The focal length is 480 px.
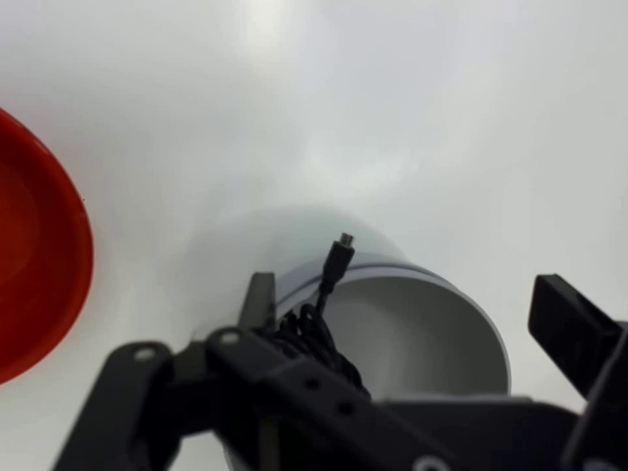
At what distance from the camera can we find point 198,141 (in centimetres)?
28.8

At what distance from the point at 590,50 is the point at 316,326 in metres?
0.273

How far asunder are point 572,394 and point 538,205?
18.7 cm

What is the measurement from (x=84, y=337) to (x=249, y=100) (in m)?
0.182

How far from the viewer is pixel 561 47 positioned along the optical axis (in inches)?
12.83

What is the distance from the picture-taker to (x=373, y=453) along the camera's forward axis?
72 millimetres

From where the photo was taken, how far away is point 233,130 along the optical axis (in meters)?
0.291

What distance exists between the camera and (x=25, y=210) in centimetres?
27.4

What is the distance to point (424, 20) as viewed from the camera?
29.9 cm

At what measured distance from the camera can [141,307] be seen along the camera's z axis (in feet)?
1.014

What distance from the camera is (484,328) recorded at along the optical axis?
0.911ft

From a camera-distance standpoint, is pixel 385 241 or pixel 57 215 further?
pixel 385 241

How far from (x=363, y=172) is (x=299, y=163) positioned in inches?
1.73

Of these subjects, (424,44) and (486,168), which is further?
(486,168)

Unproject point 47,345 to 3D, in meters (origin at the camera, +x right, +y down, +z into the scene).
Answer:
(-0.141, 0.058, 0.255)

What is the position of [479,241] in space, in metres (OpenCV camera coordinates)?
(0.123, 0.004, 0.355)

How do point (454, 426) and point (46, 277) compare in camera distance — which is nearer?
point (454, 426)

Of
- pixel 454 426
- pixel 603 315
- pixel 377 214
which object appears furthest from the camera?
pixel 377 214

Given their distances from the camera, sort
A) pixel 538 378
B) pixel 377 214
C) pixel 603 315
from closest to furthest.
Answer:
1. pixel 603 315
2. pixel 377 214
3. pixel 538 378

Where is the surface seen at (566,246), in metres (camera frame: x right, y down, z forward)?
(0.198, 0.009, 0.375)

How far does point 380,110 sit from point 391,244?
0.093m

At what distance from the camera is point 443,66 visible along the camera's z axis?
311 millimetres

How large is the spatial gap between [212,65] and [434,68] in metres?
0.140
